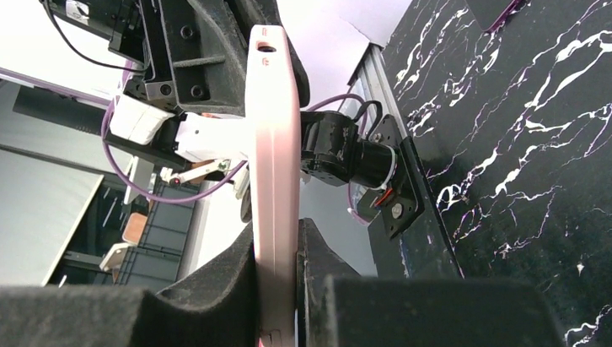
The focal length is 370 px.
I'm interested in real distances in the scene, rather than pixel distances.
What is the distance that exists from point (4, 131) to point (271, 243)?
367.5cm

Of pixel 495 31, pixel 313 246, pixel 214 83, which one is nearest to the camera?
pixel 313 246

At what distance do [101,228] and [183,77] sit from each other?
300.7cm

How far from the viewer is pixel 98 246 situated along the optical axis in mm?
2669

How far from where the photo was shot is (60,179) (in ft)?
9.163

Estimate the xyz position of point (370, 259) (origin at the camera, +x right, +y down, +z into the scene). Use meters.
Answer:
(0.089, 0.119, 0.505)

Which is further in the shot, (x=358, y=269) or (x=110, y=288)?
(x=358, y=269)

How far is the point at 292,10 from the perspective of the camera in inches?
26.14

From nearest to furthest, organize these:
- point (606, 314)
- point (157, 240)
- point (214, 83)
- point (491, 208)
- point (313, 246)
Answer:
point (313, 246)
point (214, 83)
point (606, 314)
point (491, 208)
point (157, 240)

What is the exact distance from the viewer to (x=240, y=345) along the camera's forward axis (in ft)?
0.244

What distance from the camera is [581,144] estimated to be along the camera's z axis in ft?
0.895

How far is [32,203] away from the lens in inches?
102.30

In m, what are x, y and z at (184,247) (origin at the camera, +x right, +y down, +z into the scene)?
(-0.838, 0.511, 2.484)

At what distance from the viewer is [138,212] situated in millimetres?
2531

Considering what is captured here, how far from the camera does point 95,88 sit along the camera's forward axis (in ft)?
2.430

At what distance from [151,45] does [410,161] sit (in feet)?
1.222

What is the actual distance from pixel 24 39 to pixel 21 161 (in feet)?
8.836

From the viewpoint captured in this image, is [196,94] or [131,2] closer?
[196,94]

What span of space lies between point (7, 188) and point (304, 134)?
3.053m

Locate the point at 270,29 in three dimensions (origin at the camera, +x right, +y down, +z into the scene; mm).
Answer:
(-11, -45, 116)

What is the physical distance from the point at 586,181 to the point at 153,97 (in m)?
0.296

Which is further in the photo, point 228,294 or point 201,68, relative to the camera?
point 201,68

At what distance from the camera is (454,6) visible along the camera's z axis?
48.7cm
